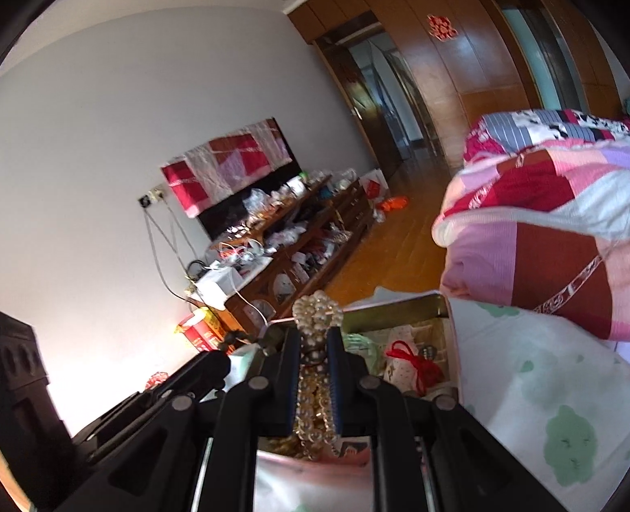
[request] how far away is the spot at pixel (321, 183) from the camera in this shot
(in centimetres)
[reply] about 161.0 cm
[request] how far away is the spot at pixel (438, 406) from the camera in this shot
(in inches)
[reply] about 2.5 in
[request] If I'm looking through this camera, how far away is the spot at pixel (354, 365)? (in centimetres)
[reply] about 9.6 cm
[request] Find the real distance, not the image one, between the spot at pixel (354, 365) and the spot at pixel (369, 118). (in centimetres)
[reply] about 347.2 cm
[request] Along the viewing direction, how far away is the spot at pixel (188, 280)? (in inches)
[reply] about 54.4 in
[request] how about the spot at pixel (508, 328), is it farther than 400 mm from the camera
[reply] no
